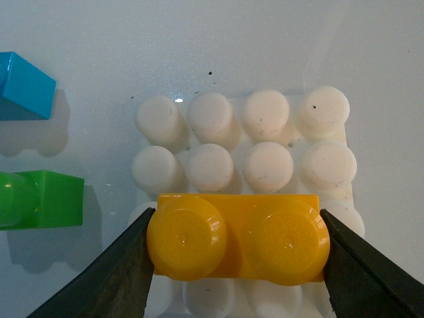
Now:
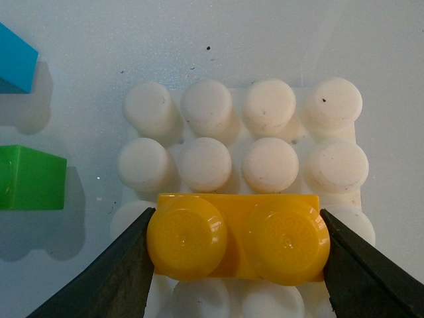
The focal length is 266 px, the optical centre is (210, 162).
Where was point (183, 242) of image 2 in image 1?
moved
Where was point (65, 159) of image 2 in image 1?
[82, 179]
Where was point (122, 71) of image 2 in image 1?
[132, 97]
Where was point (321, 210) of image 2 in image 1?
on the gripper
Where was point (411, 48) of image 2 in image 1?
[393, 55]
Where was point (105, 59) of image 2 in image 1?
[115, 85]
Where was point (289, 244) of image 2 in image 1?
moved
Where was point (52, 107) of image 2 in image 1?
[69, 130]
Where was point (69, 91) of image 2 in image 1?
[84, 115]
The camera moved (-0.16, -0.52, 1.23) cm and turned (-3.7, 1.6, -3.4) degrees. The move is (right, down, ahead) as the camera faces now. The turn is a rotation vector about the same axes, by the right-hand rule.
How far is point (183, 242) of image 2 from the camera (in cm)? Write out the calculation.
Same point in image 1: it moved, so can't triangulate
Depth by eye ≈ 7.8 cm
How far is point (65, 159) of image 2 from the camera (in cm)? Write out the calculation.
Same point in image 1: (82, 179)
Lens distortion: small
Without the rotation = (82, 179) rotated by (3.7, -1.6, 3.4) degrees = (73, 154)
Disparity in x = 73 - 65 = 8 px, too small to triangulate
Depth by eye ≈ 15.6 cm
